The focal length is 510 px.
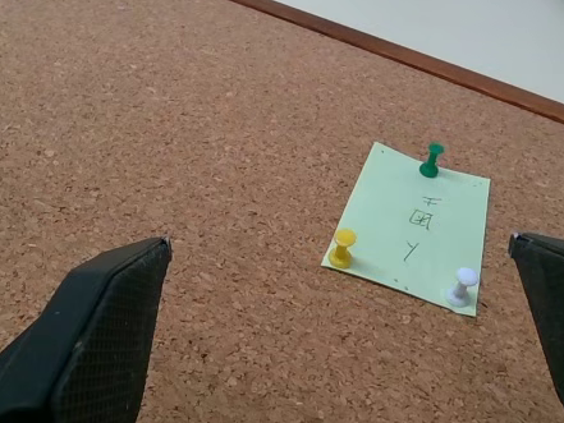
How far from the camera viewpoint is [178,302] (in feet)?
0.491

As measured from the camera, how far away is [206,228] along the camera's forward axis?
174mm

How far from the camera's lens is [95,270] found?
0.255ft

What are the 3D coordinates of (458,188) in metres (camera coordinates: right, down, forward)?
(0.072, -0.009, 0.205)

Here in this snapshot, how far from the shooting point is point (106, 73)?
9.75 inches

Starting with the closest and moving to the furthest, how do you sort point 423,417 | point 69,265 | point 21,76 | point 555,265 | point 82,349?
point 82,349 < point 555,265 < point 423,417 < point 69,265 < point 21,76

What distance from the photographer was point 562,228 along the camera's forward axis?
0.193 meters

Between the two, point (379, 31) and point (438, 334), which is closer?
point (438, 334)

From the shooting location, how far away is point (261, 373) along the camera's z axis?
0.135 m

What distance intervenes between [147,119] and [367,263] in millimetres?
118

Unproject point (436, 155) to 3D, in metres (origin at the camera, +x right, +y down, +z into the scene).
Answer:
(0.063, -0.023, 0.202)

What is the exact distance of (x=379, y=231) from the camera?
179mm

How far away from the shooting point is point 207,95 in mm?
241

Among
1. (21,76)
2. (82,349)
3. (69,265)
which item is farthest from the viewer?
(21,76)

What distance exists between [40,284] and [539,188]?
0.194 m

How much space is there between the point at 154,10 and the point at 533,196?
245 mm

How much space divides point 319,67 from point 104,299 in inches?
9.02

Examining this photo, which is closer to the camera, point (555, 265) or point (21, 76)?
point (555, 265)

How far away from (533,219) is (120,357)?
0.174m

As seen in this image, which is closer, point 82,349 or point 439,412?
point 82,349

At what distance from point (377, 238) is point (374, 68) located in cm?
14.0

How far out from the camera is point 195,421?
0.124m

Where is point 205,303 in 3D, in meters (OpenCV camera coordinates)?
(-0.023, 0.027, 0.150)
